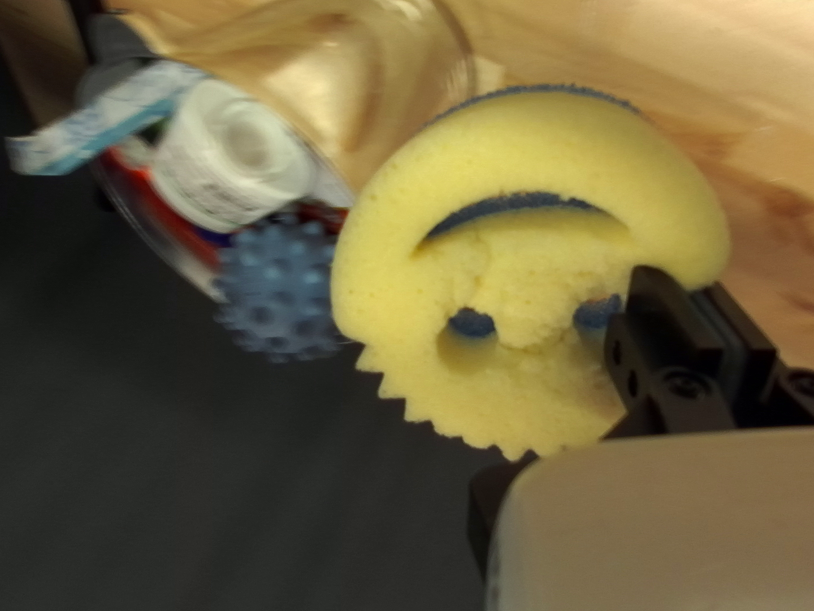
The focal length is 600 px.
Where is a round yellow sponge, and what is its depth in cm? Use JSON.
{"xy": [513, 279], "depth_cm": 15.3}
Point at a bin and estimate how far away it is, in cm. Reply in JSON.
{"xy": [394, 76], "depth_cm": 29.4}
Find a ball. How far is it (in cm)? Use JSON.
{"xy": [276, 297], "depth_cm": 28.6}
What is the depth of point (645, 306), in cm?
14.1
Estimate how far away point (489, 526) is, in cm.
9.0
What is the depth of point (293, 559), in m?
0.498
